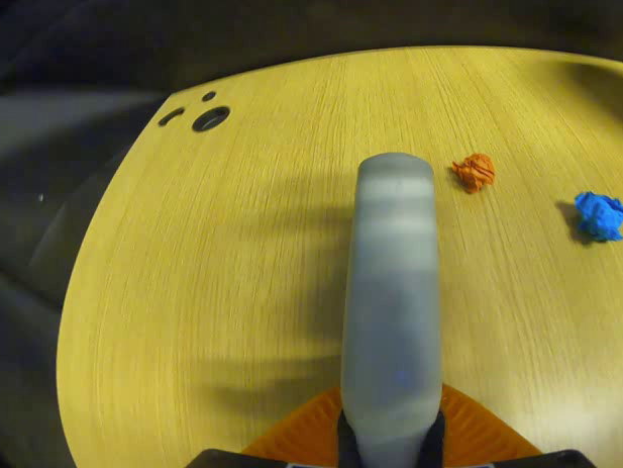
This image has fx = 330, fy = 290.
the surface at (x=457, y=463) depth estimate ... 0.07 meters
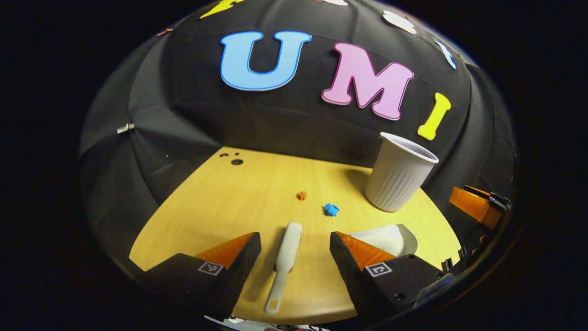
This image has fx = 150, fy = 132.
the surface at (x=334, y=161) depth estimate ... 0.67 meters
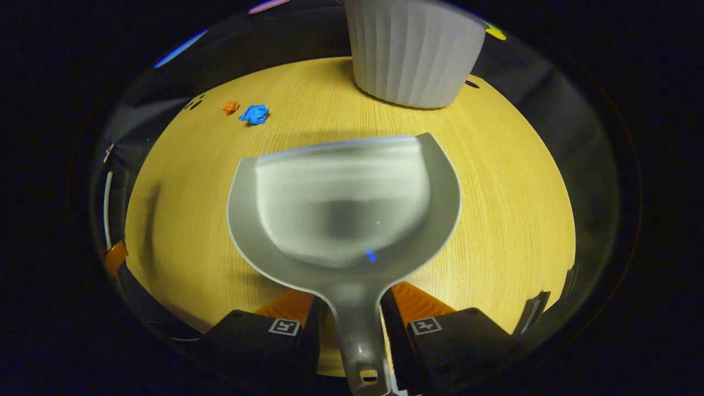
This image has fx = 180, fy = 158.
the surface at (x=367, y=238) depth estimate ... 0.14 meters
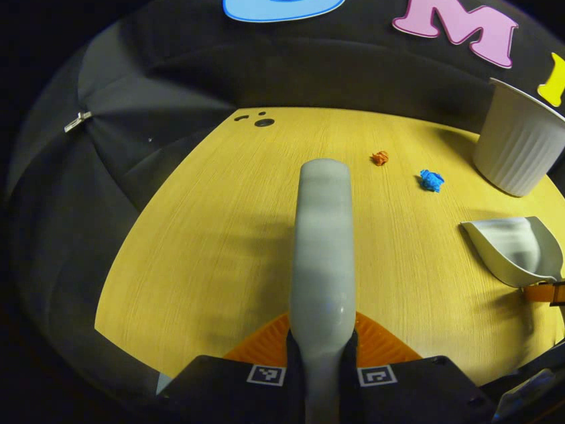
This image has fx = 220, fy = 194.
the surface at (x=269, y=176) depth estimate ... 0.38 meters
